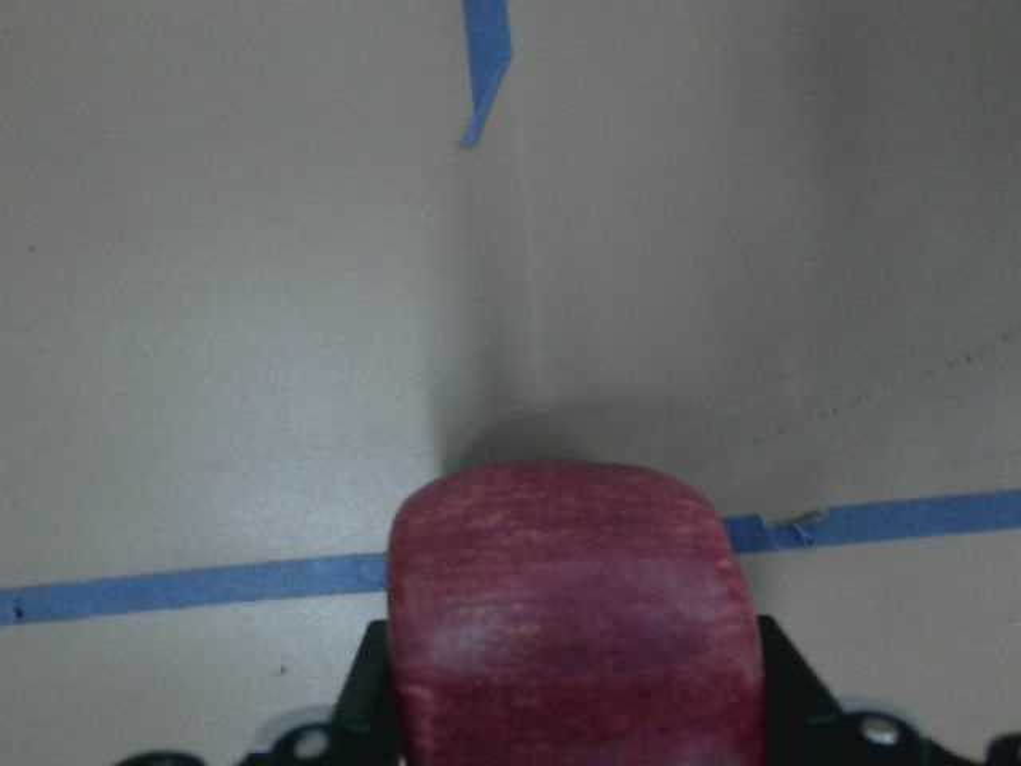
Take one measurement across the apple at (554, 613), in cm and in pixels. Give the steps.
True size ≈ 6.5 cm
Opposite edges: (390, 613), (753, 613)
Size in pixels = 753 − 390 = 363 px
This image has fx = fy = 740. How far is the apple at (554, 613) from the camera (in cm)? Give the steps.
Distance = focal length × true size ÷ size in pixels = 740 × 6.5 ÷ 363 = 13.3 cm
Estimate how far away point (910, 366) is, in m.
0.176
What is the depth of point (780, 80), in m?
0.168
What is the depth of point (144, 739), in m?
0.197
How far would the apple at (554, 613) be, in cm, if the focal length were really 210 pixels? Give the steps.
Distance = focal length × true size ÷ size in pixels = 210 × 6.5 ÷ 363 = 3.8 cm
